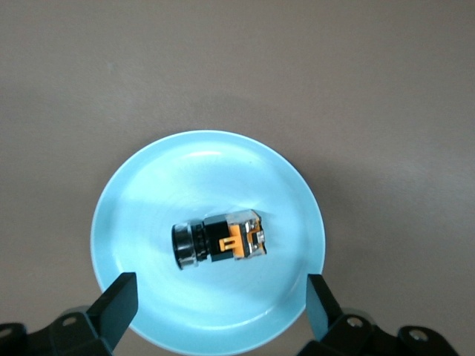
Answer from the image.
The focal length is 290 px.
how far to the blue plate seen at (148,186) from gripper tips in each direction
I need it in m.
Answer: 0.063 m to the left, 0.052 m up, 0.070 m forward
Forward gap along the gripper's axis between gripper tips and the orange switch seen at (223,242)? I need it in m.
Answer: Approximately 0.042 m
From the gripper's perspective, how far above or below its aim is the orange switch seen at (223,242)? I need it in m.
Answer: 0.015 m up
